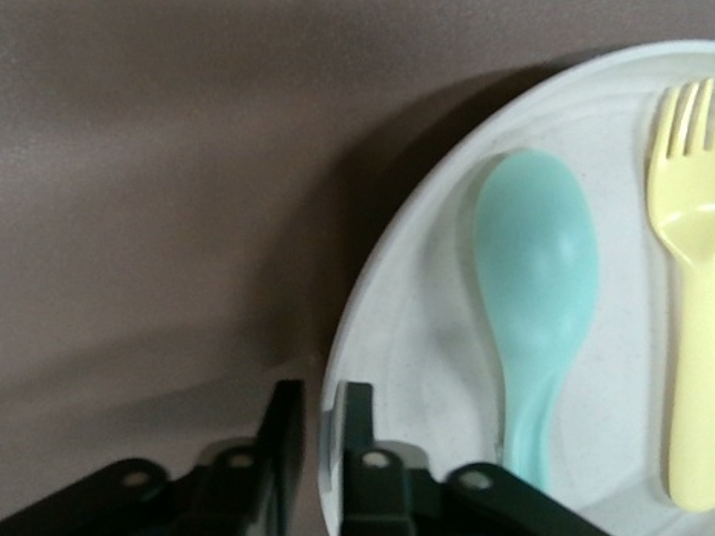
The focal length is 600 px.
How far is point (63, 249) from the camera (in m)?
0.139
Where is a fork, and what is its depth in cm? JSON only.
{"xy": [694, 306], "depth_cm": 19.3}
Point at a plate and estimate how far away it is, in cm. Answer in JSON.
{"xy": [418, 335], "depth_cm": 17.0}
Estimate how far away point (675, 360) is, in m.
0.204
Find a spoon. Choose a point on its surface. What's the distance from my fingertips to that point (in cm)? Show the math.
Where the fingertips would meet: at (323, 443), depth ~ 16.4 cm
Spoon: at (536, 275), depth ~ 16.1 cm
Forward = object depth - fingertip depth = 16.1 - 16.4 = -0.3 cm
Right of the fingertips ~ 5.8 cm
Down from the fingertips ~ -4.7 cm
Distance = sqrt(forward**2 + right**2 + down**2) = sqrt((-0.3)**2 + 5.8**2 + (-4.7)**2) = 7.5 cm
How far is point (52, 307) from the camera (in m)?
0.142
